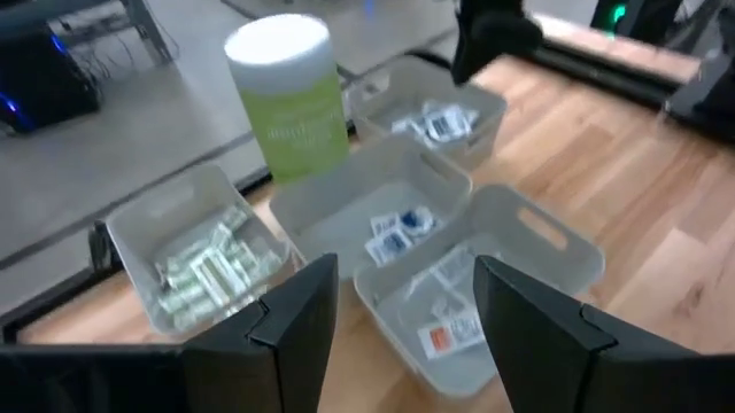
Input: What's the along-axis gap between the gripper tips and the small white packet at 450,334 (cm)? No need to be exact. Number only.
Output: 20
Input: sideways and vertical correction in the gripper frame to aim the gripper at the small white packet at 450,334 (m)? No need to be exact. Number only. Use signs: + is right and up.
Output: (0.07, -0.18)
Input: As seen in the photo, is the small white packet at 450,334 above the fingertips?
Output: no
